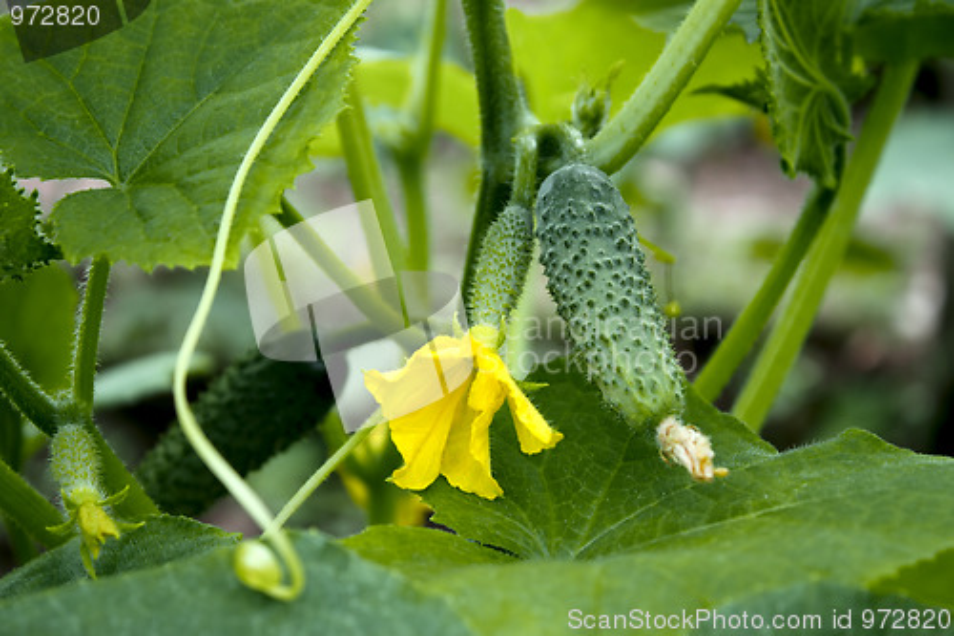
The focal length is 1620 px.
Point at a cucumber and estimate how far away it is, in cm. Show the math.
Position in the image: (607, 295)
Opposite edges: (559, 169), (655, 424)
Apparent size = sqrt((655 - 559)**2 + (424 - 169)**2) = 272 px
Physical size ~ 6.9 cm
Depth = focal length * physical size / apparent size = 1620 * 6.9 / 272 = 41.1 cm
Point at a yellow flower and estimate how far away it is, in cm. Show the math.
Position in the image: (455, 413)
Opposite edges: (367, 371), (539, 451)
Apparent size = sqrt((539 - 367)**2 + (451 - 371)**2) = 190 px
Physical size ~ 4.8 cm
Depth = focal length * physical size / apparent size = 1620 * 4.8 / 190 = 40.9 cm
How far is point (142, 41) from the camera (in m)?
0.429
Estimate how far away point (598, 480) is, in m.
0.436
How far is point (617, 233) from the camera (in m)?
0.423
